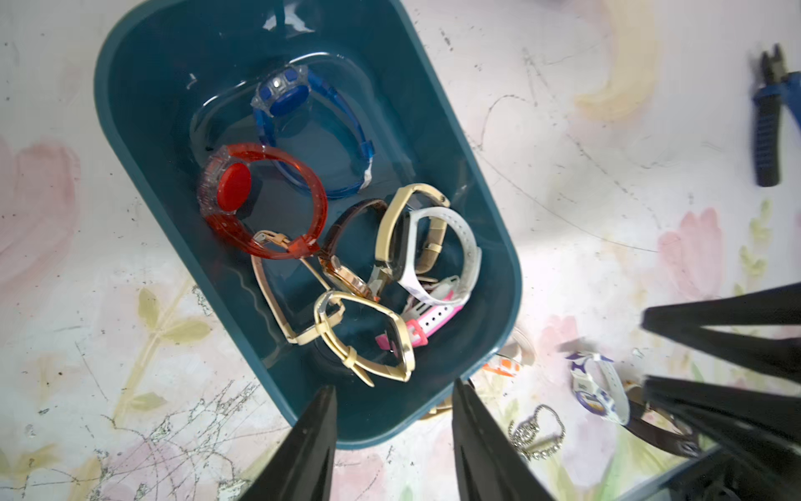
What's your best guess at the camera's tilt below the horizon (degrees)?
74
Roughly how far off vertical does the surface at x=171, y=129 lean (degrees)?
7
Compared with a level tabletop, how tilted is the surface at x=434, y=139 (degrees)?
86
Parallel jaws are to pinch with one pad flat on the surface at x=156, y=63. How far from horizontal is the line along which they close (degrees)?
8
